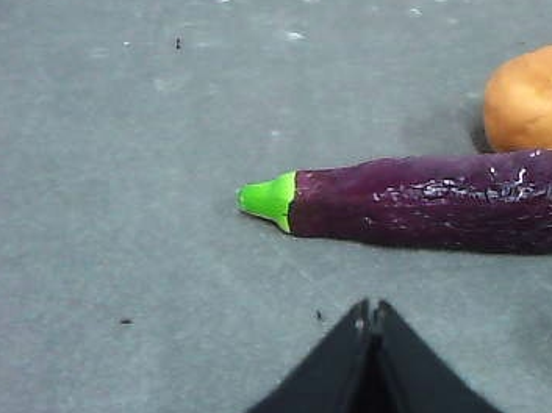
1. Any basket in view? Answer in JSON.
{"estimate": false}
2. How far are pixel column 404, row 229 and the dark purple eggplant at column 463, row 201 from each other, in cm? Round it. Answer in JSON.
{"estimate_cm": 3}
